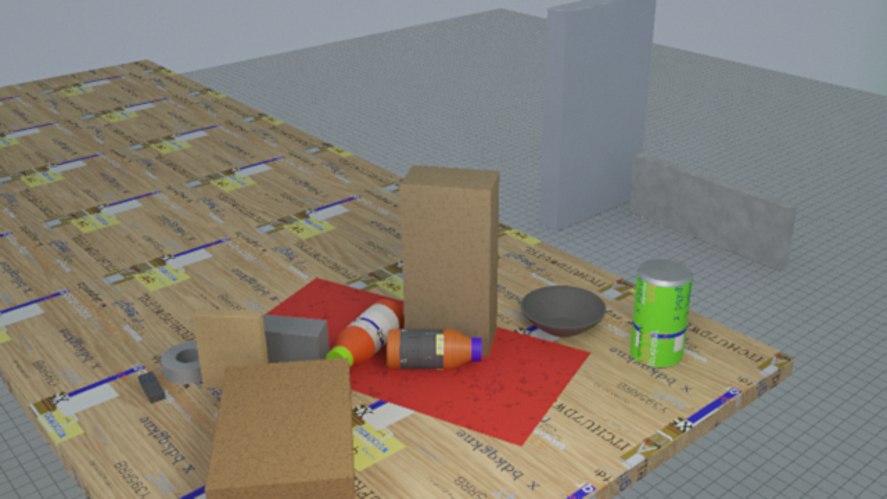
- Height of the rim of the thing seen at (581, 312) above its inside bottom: 1.2 inches
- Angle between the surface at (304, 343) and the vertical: 1°
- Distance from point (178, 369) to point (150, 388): 1.6 inches
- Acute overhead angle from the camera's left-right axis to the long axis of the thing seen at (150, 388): 58°
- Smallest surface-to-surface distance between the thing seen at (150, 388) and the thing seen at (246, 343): 1.8 inches
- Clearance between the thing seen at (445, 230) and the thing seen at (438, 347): 0.2 inches
